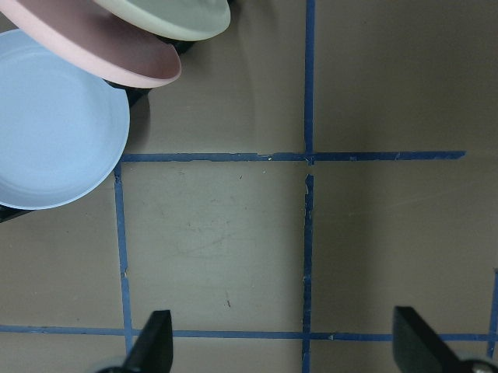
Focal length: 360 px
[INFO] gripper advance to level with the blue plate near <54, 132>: 277mm
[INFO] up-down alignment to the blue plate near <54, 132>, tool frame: 92mm up
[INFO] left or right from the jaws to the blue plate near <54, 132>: left
